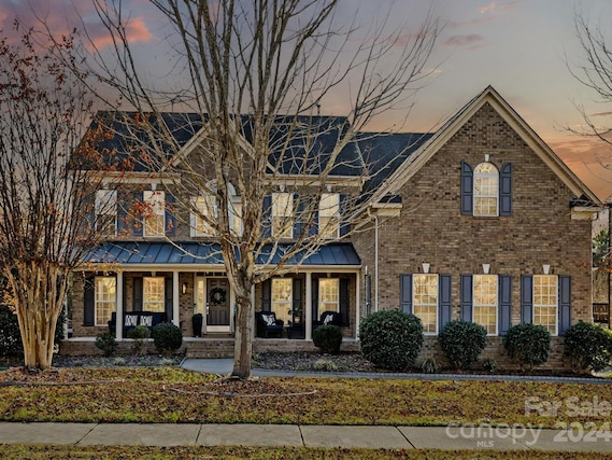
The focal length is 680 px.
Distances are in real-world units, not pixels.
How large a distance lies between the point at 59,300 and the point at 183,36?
254 inches

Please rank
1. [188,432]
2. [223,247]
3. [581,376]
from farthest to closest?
[581,376]
[223,247]
[188,432]

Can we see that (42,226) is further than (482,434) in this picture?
Yes

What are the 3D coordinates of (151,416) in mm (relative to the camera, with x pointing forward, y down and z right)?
(9409, 2583, -2150)

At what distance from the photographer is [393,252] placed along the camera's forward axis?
787 inches

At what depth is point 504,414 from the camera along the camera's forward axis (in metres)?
10.4

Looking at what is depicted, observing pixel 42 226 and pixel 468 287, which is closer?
pixel 42 226

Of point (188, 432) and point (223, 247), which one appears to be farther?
point (223, 247)

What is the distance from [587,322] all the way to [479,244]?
3.96 meters

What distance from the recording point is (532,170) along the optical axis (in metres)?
20.6

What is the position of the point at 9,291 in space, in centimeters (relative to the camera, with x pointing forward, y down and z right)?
(1988, 181, -874)

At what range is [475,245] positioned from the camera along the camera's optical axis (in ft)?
66.5

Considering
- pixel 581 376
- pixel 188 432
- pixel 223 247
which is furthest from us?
pixel 581 376

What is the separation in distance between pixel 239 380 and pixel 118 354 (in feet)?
36.6

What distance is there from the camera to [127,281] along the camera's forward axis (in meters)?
24.2

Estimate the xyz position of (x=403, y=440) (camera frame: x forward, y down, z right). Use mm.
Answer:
(8622, 2647, 1234)

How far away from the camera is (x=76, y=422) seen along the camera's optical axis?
9.11 metres

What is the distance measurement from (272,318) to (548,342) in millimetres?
8805

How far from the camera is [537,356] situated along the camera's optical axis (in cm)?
1949

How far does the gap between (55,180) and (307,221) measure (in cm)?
567

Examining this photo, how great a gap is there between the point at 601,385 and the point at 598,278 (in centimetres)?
2115

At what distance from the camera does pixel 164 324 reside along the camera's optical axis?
22031 mm

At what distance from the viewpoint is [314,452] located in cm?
779
